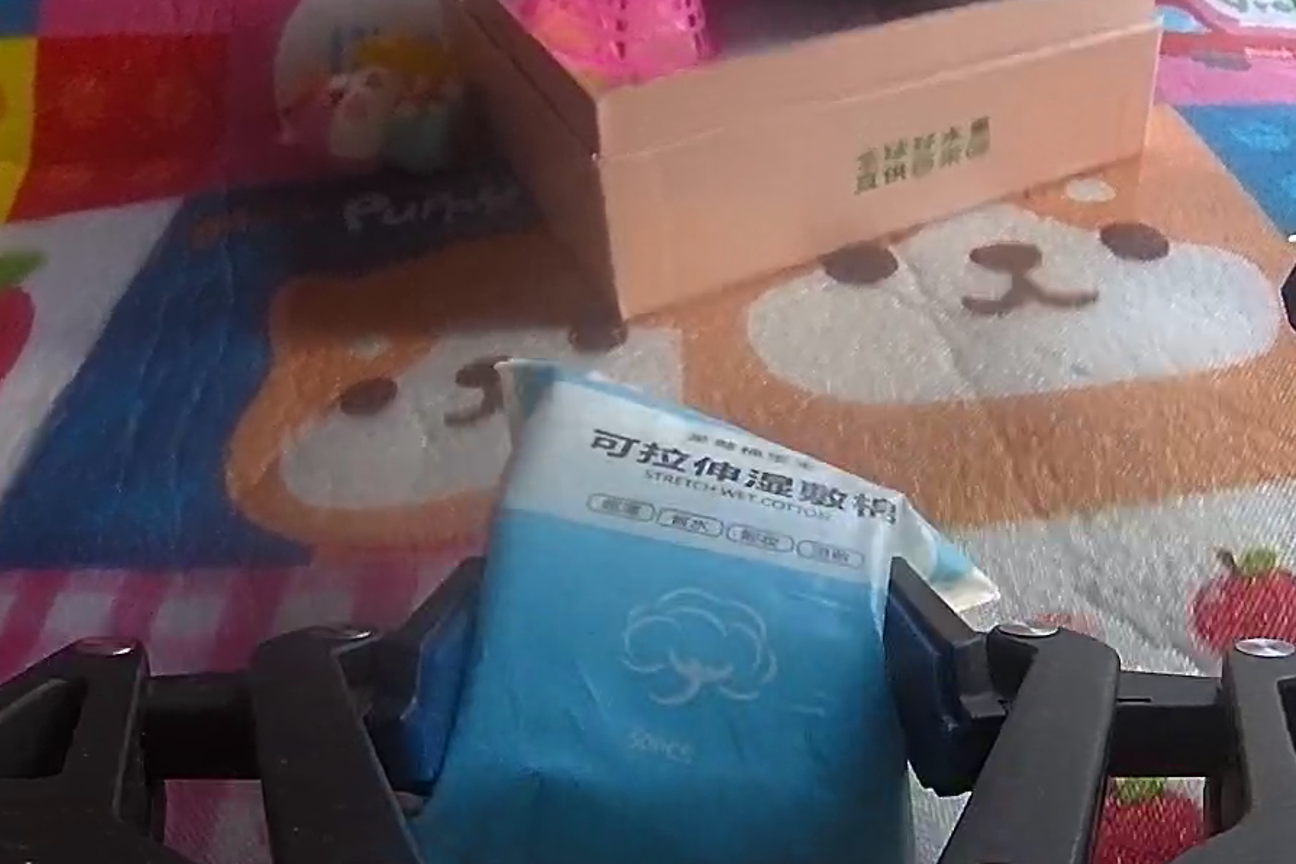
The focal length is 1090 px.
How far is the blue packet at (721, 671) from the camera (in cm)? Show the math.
Physical size: about 4.7 cm
Edges: (478, 625), (891, 704)
Apparent size = sqrt((891 - 478)^2 + (704 - 625)^2) = 420 px
Distance = focal length * physical size / apparent size = 1090 * 4.7 / 420 = 12.2 cm
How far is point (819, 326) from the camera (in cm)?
29.2
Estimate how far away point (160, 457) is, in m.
0.268
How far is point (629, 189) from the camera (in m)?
0.279
